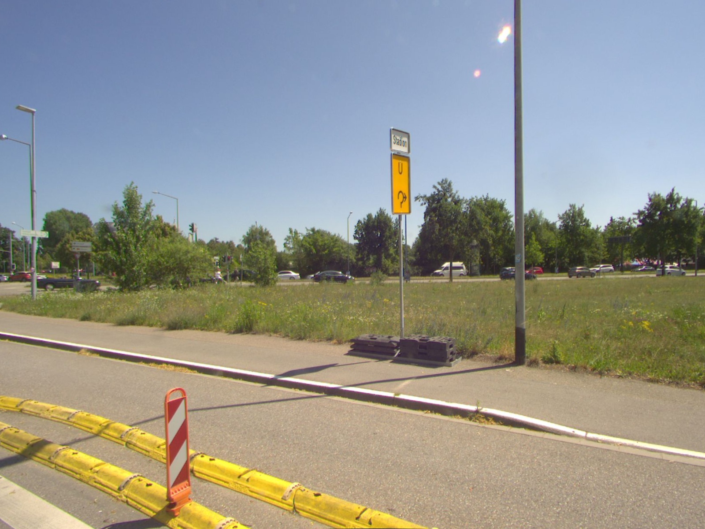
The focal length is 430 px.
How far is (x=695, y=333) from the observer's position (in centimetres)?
795

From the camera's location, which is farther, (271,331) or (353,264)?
(353,264)

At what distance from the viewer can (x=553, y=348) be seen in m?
7.11

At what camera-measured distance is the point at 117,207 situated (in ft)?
82.3

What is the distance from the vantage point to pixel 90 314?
1347cm

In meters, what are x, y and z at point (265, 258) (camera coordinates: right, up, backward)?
(-6.46, 0.46, -32.89)

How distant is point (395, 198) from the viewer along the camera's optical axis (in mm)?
6853

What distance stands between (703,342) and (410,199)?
18.2 feet

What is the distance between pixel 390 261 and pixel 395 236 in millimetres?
6042

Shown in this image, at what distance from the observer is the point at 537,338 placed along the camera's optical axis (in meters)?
8.08

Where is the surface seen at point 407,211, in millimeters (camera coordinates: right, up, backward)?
(926, 842, -7155)

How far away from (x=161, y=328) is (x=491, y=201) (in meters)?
68.4

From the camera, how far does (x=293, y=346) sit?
8262 millimetres

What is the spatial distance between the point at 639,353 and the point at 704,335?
2.50 meters

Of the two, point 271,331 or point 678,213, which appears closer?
point 271,331

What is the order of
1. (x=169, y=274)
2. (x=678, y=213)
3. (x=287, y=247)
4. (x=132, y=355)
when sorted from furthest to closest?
(x=287, y=247) > (x=678, y=213) > (x=169, y=274) > (x=132, y=355)

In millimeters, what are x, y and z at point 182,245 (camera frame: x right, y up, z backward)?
(-10182, 1059, -26546)

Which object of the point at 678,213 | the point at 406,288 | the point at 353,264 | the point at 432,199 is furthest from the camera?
the point at 353,264

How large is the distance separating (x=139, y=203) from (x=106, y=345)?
18515mm

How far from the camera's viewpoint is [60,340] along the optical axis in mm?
9755

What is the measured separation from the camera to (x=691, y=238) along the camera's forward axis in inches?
2258

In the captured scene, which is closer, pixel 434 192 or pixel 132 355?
pixel 132 355

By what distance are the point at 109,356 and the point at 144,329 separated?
2.64 meters
